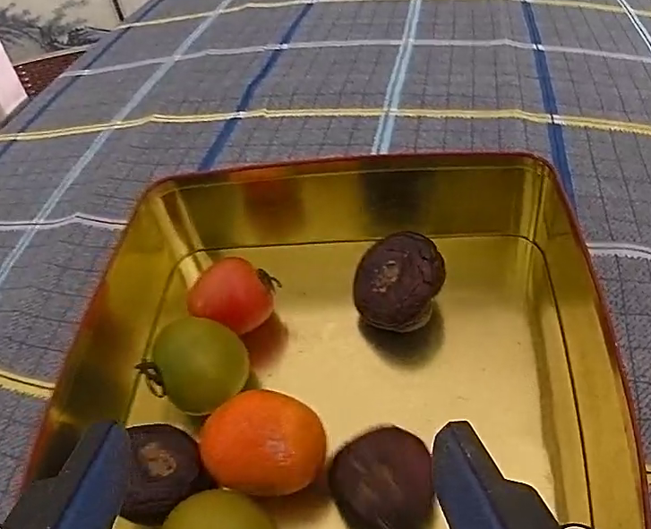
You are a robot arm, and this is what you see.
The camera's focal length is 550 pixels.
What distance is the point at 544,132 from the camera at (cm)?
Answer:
31.2 cm
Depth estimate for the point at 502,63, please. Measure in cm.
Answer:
37.8 cm
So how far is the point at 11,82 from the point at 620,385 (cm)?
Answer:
193.8 cm
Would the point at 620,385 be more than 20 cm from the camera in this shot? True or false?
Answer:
false
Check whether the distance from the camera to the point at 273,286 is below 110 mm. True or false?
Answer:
false
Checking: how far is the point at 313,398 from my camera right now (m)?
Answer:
0.212 m
